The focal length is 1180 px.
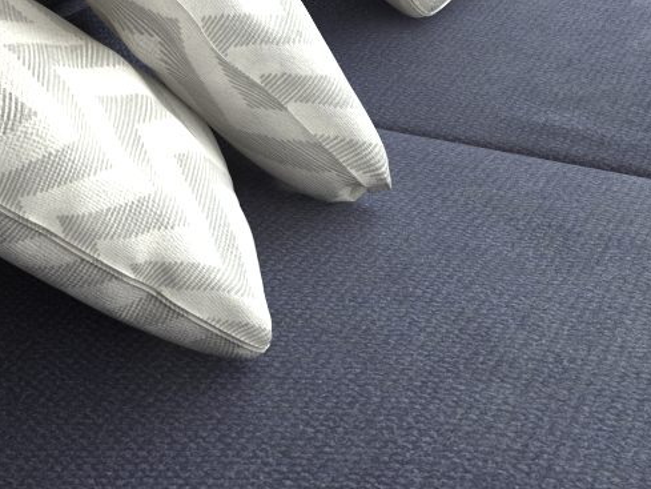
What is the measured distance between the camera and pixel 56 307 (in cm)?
100

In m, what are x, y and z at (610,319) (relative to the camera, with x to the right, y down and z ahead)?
(0.23, 0.06, 0.98)

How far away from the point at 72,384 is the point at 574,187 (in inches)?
21.9

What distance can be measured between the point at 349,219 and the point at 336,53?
1.52 feet

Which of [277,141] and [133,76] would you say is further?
[277,141]

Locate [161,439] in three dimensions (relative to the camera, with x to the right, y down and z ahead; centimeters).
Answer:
(-12, 13, 85)

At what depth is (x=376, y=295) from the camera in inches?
39.4

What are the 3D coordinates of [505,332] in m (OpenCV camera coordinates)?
(0.14, 0.07, 0.96)

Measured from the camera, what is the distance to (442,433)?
842 mm

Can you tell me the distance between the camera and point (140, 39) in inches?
39.7

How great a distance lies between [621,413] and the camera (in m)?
0.87

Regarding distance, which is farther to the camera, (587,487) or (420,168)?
(420,168)

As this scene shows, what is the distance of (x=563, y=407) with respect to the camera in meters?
0.87

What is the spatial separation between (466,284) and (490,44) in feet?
1.92

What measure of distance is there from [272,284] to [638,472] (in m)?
0.34

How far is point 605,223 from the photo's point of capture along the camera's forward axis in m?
1.13

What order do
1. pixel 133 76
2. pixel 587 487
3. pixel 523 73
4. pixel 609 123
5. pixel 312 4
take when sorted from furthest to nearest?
1. pixel 312 4
2. pixel 523 73
3. pixel 609 123
4. pixel 133 76
5. pixel 587 487

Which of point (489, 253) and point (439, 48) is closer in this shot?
point (489, 253)

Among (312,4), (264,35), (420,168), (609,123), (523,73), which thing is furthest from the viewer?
(312,4)

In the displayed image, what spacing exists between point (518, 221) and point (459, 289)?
150 mm

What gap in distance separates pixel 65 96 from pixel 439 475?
378 mm

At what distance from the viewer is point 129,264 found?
2.76 ft

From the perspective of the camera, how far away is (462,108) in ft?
4.51
